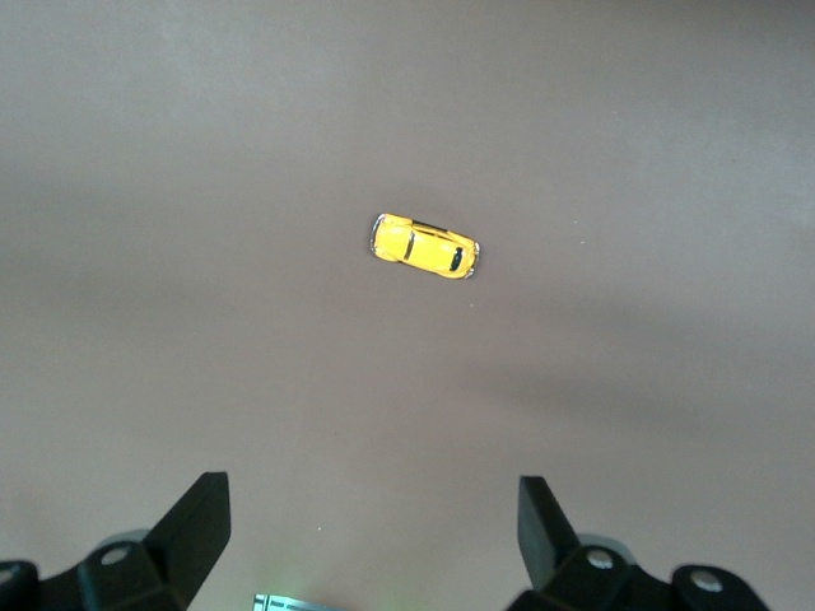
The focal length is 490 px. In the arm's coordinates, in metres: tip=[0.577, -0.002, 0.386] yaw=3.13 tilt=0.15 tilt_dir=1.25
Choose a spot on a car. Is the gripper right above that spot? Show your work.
Car: pixel (425, 246)
Spot straight below the gripper: (412, 272)
Error right in the picture ~ 0.015 m
Error up in the picture ~ 0.033 m
Picture right, in the arm's axes = (cos(yaw), sin(yaw)) = (cos(3.13), sin(3.13)) = (-1.000, 0.012)
Picture up, in the arm's axes = (-sin(yaw), cos(yaw)) = (-0.012, -1.000)
Move = error right * picture right + error up * picture up = 0.015 * (-1.000, 0.012) + 0.033 * (-0.012, -1.000) = (-0.015, -0.033) m
New position = tip + move = (0.577, -0.002) + (-0.015, -0.033) = (0.562, -0.035) m
Distance to move = sqrt((-0.015)**2 + (-0.033)**2) = 0.036 m
Lined up (within 0.02 m)? 0.036 >= 0.02, so no
